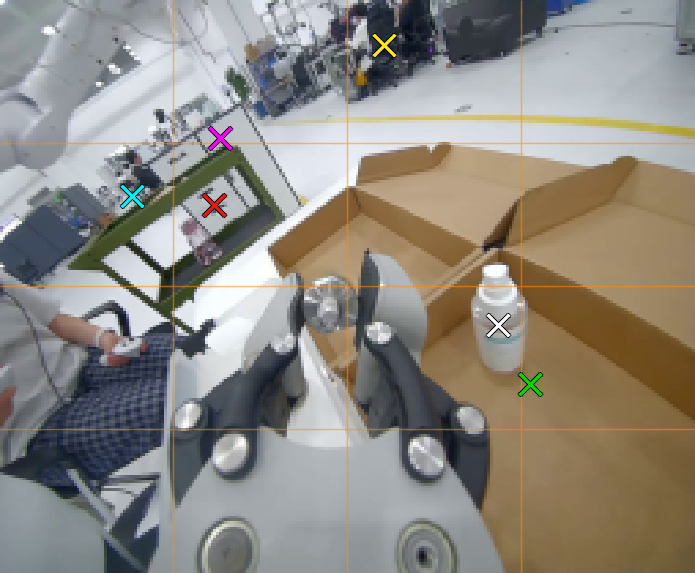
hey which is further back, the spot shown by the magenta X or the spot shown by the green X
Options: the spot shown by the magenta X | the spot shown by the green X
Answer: the spot shown by the magenta X
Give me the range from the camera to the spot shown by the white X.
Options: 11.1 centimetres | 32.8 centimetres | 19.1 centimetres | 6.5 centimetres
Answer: 19.1 centimetres
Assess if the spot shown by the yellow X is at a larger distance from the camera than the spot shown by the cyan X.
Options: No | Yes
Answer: No
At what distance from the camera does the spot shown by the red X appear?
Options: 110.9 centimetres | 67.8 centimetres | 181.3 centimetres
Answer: 181.3 centimetres
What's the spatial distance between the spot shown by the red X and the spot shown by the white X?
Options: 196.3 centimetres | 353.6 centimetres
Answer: 196.3 centimetres
